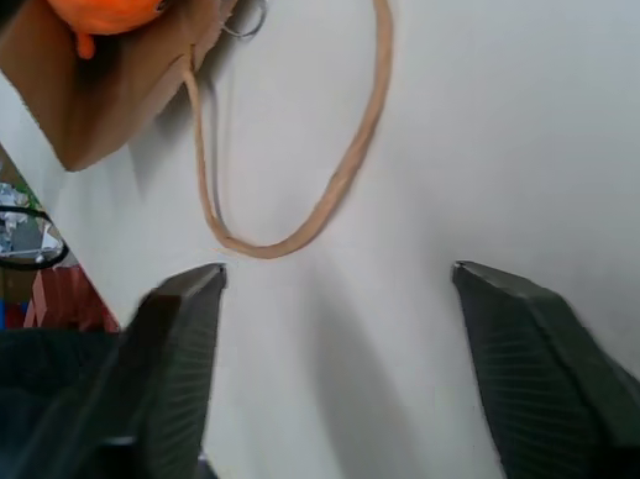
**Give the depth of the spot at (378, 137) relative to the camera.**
12.6 cm

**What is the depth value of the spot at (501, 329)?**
7.9 cm

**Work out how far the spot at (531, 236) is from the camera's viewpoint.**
9.8 cm

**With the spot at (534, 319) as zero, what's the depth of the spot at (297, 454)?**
6.6 cm

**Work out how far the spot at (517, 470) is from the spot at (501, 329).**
2.2 cm

